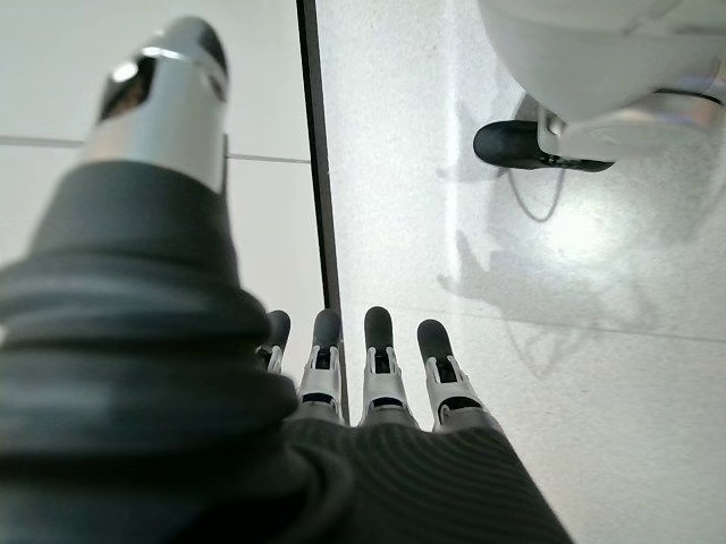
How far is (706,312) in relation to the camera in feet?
1.680

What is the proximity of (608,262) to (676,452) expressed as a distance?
31.2 cm

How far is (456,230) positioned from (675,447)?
0.459 meters

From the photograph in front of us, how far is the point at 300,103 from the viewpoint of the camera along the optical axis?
0.621m

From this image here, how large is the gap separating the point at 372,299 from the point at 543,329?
30.4 centimetres

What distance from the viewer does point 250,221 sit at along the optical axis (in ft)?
1.735

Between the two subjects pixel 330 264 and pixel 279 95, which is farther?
pixel 330 264

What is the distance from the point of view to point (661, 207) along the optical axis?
1.676ft

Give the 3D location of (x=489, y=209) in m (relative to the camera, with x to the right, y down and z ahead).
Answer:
(0.255, -0.073, 0.608)

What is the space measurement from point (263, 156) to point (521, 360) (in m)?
0.557

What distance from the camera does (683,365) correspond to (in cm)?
53.6

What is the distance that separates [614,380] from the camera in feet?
1.898

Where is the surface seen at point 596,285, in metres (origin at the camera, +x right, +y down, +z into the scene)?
(0.397, 0.051, 0.563)

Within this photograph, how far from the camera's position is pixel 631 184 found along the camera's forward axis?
1.707 ft

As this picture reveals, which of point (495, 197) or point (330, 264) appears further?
point (330, 264)

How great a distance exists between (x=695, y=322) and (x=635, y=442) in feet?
0.704

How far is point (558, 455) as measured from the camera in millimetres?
641

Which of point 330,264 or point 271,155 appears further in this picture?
point 330,264

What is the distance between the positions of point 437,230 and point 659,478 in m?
0.518

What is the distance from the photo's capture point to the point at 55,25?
0.331 metres

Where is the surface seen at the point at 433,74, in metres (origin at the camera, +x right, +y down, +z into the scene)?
(0.159, -0.297, 0.605)
